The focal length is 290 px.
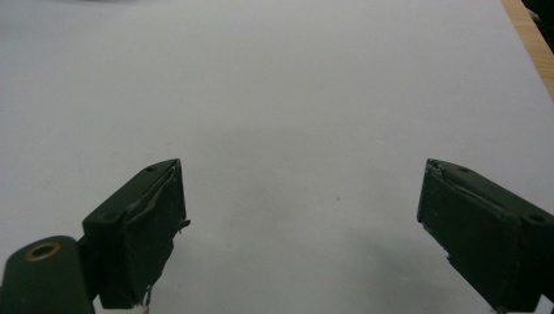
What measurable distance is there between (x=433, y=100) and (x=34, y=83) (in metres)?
0.254

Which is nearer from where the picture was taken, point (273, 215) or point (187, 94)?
point (273, 215)

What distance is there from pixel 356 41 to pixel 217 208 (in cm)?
16.2

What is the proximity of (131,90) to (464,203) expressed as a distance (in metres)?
0.183

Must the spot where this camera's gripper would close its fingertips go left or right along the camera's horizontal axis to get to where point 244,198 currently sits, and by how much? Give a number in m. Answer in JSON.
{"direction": "left", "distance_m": 0.024}

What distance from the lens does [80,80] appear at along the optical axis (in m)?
0.185

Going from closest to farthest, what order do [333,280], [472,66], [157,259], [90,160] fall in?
[157,259]
[333,280]
[90,160]
[472,66]

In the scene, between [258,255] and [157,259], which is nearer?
[157,259]

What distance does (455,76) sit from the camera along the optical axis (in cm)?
18.7

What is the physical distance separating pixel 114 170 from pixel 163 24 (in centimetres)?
14.6

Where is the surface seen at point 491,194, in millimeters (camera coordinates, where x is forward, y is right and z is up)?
(69, 53, -9)

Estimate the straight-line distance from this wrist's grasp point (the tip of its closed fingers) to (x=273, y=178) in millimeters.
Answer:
30

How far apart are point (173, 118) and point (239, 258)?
91 millimetres

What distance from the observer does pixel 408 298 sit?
10.8 centimetres

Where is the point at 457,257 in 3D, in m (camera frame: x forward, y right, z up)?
(0.077, 0.049, -0.027)

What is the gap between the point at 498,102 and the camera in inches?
6.75

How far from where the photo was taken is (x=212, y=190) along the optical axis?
0.444 ft

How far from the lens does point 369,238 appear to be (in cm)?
12.2

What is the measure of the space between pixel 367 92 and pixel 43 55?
22.8 centimetres

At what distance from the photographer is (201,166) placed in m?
0.143

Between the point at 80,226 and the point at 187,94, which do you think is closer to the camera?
the point at 80,226

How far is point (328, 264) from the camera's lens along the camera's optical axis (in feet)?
0.378

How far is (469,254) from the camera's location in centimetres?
7.3

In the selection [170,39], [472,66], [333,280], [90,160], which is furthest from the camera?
[170,39]

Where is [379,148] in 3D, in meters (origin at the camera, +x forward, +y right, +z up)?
(0.151, 0.055, 0.004)

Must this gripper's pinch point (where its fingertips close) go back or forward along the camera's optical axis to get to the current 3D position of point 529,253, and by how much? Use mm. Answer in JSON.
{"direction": "back", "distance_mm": 53}

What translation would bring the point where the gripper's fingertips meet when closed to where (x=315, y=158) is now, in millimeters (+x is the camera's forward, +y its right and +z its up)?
(34, 11, 5)
